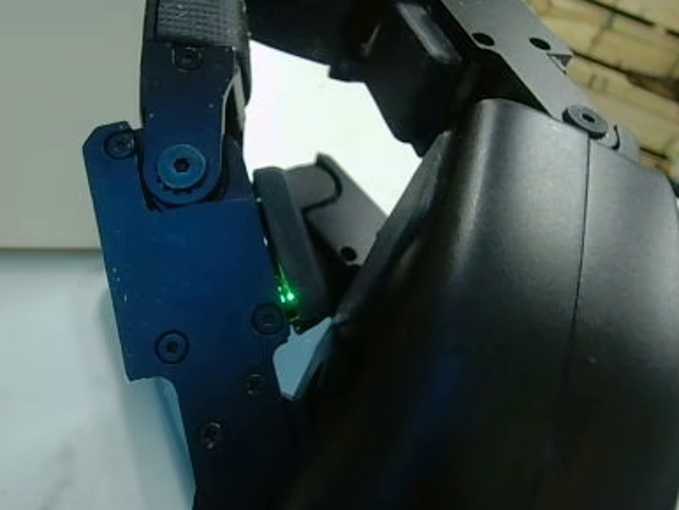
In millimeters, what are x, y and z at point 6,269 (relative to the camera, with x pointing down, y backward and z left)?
(6, -206, 133)

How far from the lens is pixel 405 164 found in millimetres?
454

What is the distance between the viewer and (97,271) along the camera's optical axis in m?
0.23

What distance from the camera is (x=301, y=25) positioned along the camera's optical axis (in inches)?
3.97

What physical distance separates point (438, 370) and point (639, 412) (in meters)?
0.02

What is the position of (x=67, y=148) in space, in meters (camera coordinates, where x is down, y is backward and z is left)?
(-0.040, -0.194, 0.103)

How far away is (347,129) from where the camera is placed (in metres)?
0.47

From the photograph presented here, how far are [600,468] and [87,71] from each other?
0.19 m

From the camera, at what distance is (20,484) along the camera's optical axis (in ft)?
0.50

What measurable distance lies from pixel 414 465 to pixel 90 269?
0.669 ft

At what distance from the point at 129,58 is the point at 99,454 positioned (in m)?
0.14

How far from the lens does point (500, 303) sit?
6.1 centimetres

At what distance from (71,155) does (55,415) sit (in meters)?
0.09

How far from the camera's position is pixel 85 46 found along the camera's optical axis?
175 millimetres

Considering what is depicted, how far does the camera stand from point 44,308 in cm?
19.9

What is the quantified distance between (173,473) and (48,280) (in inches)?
3.78

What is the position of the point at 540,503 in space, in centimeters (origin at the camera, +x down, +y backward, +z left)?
(2.5, -5.5, -2.0)

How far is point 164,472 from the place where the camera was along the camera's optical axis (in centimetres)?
17.1
